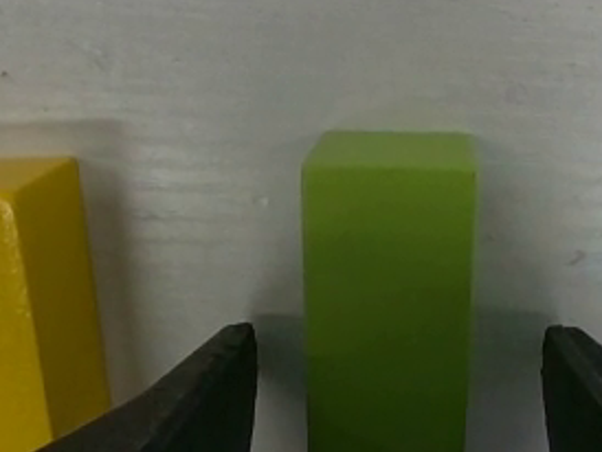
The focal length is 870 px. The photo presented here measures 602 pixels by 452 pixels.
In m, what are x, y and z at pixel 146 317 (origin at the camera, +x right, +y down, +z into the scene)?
(-0.026, 0.016, 0.155)

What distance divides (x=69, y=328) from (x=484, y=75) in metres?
0.077

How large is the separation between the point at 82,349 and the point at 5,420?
0.017 m

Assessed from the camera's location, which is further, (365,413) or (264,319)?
(264,319)

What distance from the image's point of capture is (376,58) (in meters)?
0.136

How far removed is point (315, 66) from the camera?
138mm

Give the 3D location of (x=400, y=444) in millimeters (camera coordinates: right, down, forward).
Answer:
(15, 33, 131)

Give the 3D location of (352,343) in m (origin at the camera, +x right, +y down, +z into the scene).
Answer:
(0.008, 0.017, 0.126)

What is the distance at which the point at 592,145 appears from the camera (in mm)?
136

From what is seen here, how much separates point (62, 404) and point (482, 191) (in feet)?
0.245

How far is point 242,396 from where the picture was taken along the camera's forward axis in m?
0.138

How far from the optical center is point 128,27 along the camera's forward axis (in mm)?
140

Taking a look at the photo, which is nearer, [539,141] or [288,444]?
[539,141]

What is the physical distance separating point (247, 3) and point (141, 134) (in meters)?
0.028

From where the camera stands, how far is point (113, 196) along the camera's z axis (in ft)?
0.488

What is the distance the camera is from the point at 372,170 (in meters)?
0.118

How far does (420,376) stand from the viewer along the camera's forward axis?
0.127 meters

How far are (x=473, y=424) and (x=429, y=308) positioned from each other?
0.041m

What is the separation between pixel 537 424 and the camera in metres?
0.152

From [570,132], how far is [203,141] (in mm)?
60

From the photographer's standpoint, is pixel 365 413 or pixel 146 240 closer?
pixel 365 413
